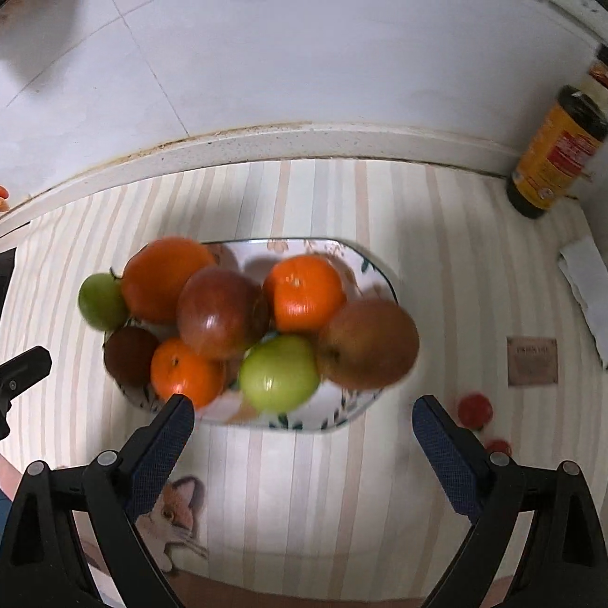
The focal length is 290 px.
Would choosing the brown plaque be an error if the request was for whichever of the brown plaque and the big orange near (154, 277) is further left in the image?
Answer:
yes
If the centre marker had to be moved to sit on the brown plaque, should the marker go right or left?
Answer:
right
